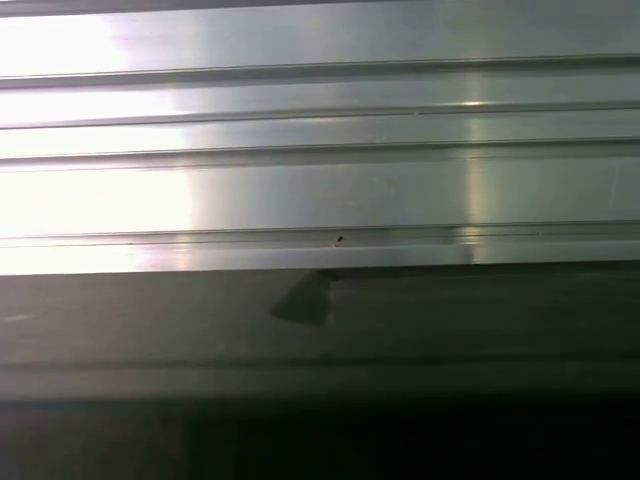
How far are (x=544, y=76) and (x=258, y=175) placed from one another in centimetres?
14.5

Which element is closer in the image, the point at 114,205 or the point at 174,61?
the point at 174,61

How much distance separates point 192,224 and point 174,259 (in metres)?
0.023

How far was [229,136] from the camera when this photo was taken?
195 millimetres

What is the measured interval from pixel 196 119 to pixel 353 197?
0.290ft

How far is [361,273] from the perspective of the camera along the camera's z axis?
0.222 m

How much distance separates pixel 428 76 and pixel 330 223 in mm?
87

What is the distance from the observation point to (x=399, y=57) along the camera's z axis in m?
0.185

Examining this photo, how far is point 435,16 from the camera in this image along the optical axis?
0.185 meters

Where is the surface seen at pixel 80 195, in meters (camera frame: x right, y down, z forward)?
(-0.126, -0.026, 0.207)

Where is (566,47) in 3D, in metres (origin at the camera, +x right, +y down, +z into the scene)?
(0.115, -0.092, 0.182)

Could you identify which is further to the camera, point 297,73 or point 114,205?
point 114,205

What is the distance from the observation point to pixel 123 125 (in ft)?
0.644

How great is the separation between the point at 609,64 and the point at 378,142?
0.368ft

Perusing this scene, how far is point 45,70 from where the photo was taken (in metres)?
0.191

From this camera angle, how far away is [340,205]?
0.213 m

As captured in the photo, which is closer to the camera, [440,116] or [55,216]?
[440,116]

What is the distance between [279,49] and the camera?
7.37 inches

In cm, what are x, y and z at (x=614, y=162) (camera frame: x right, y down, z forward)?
(15.2, -4.3, 20.2)

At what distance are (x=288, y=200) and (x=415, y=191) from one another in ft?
0.223

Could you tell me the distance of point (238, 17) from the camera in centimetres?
18.8
